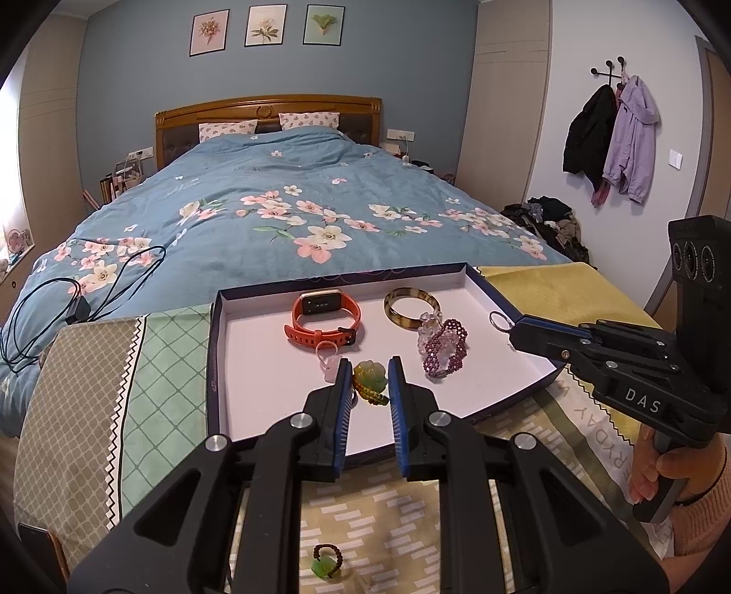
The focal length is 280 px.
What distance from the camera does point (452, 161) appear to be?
2417 mm

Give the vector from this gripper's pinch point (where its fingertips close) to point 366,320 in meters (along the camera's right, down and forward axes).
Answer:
(-0.002, -0.009, 0.154)

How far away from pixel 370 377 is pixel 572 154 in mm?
1823

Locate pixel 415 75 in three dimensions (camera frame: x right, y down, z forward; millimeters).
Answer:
(390, -1844, 1818)

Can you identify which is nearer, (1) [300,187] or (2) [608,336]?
(2) [608,336]

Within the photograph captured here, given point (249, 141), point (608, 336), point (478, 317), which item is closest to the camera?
point (608, 336)

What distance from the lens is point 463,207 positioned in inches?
37.81

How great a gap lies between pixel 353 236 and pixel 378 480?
50.8 cm

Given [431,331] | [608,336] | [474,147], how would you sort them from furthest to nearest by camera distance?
[474,147], [431,331], [608,336]

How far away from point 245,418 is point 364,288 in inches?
7.25

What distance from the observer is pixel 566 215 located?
135.9 cm

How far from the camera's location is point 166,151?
1.505 m

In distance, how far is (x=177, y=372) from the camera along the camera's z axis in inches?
7.91

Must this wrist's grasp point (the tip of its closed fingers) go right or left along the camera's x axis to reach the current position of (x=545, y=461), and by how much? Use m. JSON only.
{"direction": "right", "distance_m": 0.047}

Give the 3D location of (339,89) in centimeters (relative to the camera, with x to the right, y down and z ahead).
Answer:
(-22.6, -159.9, 176.6)

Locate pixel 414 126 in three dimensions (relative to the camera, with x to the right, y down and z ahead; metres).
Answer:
(0.399, -1.464, 2.116)

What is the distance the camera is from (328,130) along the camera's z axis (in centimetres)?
166.1

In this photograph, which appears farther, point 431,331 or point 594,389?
point 431,331

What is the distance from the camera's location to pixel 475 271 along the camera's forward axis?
33.4 centimetres

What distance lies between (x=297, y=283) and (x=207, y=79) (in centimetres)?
224.5

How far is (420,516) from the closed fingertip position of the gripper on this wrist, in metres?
0.112

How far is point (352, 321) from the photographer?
0.280 metres

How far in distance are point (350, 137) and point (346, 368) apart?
2.187m

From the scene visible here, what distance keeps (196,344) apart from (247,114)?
2.057m

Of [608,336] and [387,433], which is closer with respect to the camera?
[608,336]

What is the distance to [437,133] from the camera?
2.206 meters

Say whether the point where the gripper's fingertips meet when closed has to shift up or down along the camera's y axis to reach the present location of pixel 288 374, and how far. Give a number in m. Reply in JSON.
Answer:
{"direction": "down", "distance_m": 0.032}
